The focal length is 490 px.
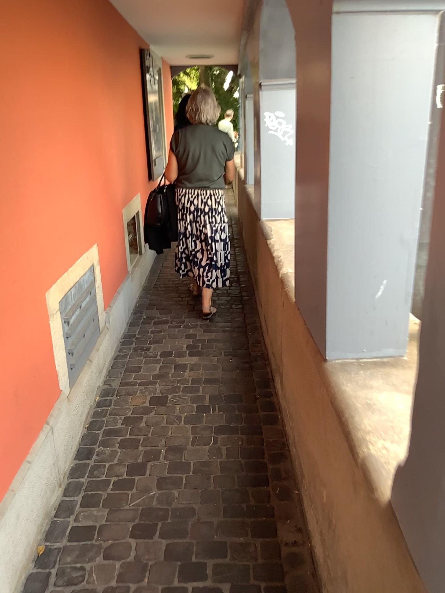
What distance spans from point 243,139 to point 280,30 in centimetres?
97

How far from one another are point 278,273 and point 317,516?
177 cm

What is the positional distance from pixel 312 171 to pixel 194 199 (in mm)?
2057

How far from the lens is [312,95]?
1.51m

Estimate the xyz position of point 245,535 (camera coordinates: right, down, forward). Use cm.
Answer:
(9, 89, 179)

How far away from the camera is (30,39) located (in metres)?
1.89

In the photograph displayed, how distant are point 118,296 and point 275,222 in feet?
3.98

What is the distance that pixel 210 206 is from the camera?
11.9 feet

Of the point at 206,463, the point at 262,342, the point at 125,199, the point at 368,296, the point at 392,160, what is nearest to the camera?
the point at 392,160

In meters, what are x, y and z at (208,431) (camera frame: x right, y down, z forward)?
(-0.06, 0.69, 2.40)

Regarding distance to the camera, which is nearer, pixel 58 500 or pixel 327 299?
pixel 327 299

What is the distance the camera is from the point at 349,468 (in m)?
1.14

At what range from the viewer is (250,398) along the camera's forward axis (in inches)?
106

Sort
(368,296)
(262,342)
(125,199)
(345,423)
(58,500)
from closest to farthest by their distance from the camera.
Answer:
(345,423) < (368,296) < (58,500) < (262,342) < (125,199)

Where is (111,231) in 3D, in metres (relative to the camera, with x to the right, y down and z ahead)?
(-0.74, -0.39, 3.30)

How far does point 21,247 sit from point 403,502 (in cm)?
144

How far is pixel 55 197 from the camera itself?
212 centimetres

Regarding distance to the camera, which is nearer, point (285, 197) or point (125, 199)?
point (285, 197)

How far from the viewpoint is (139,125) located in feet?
14.9

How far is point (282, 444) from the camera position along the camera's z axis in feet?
7.48

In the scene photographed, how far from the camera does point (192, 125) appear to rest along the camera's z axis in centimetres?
348

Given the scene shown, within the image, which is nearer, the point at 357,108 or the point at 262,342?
the point at 357,108

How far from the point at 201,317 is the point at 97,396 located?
1277 millimetres
